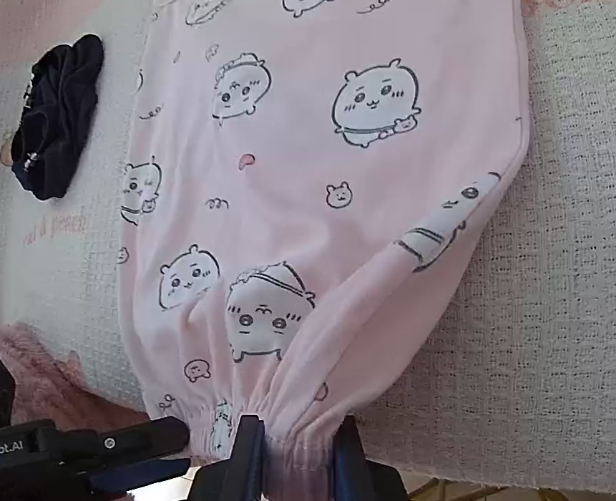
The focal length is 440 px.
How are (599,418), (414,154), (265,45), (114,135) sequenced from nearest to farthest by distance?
(599,418), (414,154), (265,45), (114,135)

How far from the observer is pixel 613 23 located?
12.8cm

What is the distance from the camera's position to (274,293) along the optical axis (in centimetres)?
15.4

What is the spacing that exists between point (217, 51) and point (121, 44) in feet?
0.627

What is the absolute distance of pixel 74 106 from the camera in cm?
37.7

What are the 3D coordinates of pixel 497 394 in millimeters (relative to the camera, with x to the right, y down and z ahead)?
(67, 48, 139)

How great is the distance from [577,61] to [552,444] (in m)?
0.141

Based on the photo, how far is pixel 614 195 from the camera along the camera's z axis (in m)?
0.124

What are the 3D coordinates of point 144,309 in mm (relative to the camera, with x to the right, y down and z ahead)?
(-80, 28, 207)

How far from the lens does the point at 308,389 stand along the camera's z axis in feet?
0.370

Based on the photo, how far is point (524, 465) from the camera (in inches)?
5.05

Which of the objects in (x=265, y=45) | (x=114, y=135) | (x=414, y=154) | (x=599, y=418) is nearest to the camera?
(x=599, y=418)

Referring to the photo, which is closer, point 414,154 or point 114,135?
point 414,154

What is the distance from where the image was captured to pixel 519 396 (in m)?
0.134

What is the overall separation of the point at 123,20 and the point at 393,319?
1.364 feet

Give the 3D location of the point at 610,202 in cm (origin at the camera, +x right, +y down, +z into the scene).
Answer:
(10.3, -2.1, 12.5)

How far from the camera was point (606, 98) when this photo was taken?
0.129 meters

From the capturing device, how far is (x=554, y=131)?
14.0 centimetres

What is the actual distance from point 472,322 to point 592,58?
0.115 meters

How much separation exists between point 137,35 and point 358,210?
0.307 meters

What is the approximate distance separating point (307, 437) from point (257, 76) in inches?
6.85

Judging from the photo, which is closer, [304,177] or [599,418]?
[599,418]

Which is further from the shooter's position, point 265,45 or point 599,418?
point 265,45
